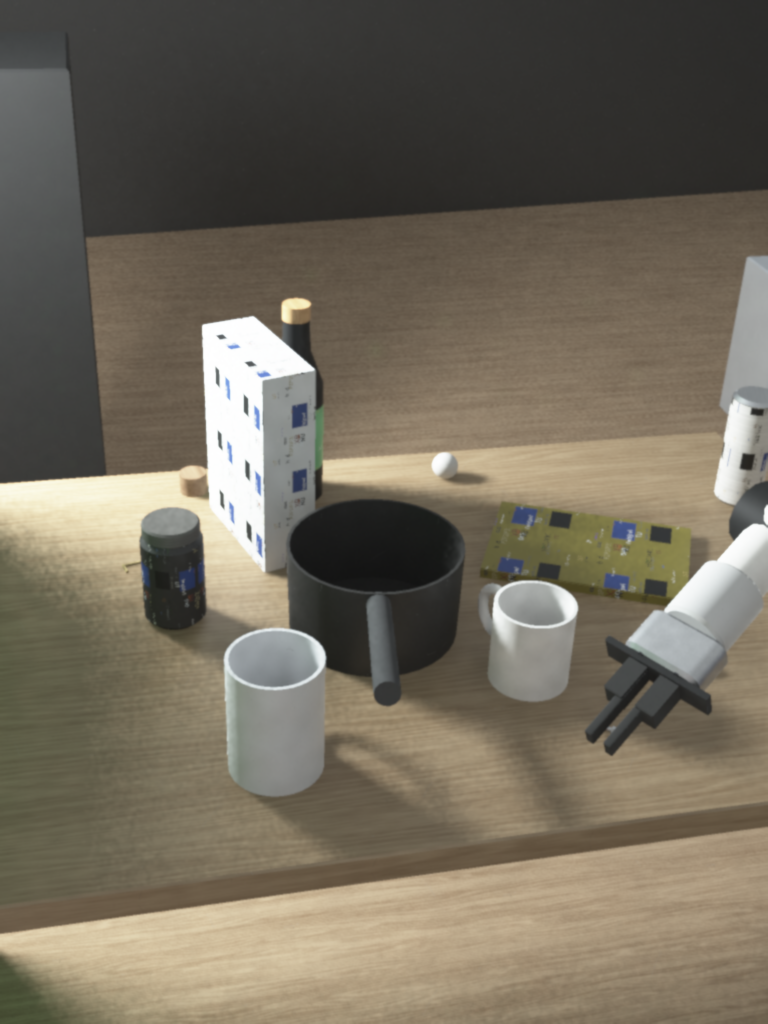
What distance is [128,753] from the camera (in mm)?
1096

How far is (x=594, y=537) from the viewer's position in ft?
4.603

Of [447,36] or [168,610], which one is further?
[447,36]

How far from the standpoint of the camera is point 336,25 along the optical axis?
174.67 inches

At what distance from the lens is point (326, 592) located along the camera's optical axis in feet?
3.807

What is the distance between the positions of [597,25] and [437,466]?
3730 millimetres

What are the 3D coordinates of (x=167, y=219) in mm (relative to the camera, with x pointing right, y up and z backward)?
(-773, 1044, -4589)

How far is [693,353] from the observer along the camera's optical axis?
12.547ft

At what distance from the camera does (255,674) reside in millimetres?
1084

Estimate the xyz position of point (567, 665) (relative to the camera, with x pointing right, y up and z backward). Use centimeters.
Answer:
(16.8, -14.0, -117.5)

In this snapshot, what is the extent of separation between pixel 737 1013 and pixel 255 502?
1.074 meters

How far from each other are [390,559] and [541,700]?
0.772ft

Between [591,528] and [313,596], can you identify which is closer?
[313,596]

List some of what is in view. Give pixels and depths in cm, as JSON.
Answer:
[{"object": "can", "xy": [744, 445], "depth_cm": 144.9}, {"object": "cylinder", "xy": [193, 481], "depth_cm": 145.9}]

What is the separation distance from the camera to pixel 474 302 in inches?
162.21

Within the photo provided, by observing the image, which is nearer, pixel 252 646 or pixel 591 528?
pixel 252 646

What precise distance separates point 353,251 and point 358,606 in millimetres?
3491

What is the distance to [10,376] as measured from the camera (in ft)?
7.236
